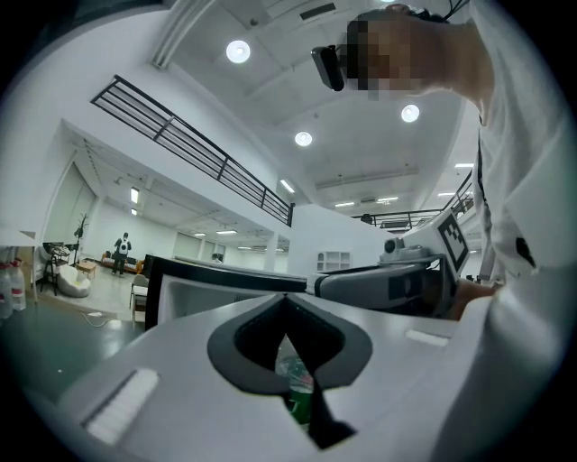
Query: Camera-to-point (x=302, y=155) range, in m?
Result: 5.49 meters
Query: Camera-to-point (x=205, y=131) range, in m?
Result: 2.52 meters
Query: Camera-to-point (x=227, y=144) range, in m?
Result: 3.13 meters
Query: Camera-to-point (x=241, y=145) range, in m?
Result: 3.55 meters
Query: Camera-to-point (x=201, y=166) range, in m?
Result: 2.53 meters
